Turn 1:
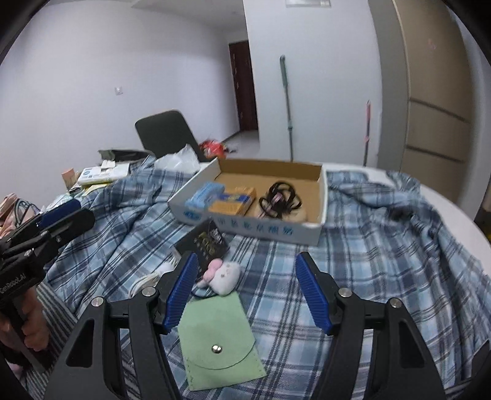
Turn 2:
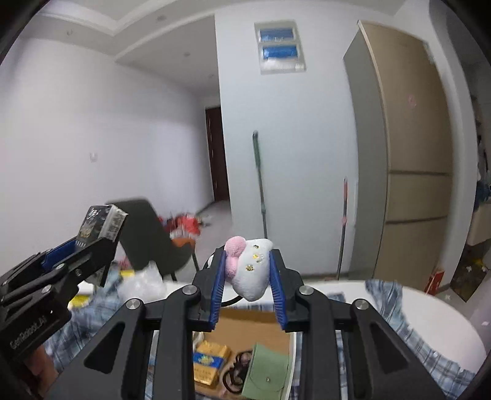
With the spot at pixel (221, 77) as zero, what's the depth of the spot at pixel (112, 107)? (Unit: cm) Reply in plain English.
About 30.0 centimetres.
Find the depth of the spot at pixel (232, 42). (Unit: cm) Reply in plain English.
The spot at pixel (232, 42) sits about 105.3 centimetres away.
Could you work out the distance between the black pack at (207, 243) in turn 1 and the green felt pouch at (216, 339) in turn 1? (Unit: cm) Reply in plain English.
Around 11.0 centimetres, point to point.
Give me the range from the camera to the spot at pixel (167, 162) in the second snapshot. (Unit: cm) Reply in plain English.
I'd estimate 260.4 centimetres.
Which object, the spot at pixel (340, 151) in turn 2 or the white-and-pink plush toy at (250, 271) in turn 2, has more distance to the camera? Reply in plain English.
The spot at pixel (340, 151) in turn 2 sits farther back.
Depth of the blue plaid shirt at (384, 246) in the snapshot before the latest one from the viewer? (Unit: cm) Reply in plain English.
Depth: 20.2 centimetres.
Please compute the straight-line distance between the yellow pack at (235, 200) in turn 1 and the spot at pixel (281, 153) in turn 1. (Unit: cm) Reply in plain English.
121.7 centimetres or so.
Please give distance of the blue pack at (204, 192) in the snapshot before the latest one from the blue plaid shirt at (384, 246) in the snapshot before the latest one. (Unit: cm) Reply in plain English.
My estimate is 29.9 centimetres.
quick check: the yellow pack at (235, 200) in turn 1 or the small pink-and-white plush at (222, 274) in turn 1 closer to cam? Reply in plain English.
It's the small pink-and-white plush.
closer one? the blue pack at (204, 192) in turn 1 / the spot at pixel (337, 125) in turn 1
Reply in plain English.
The closer one is the blue pack at (204, 192) in turn 1.
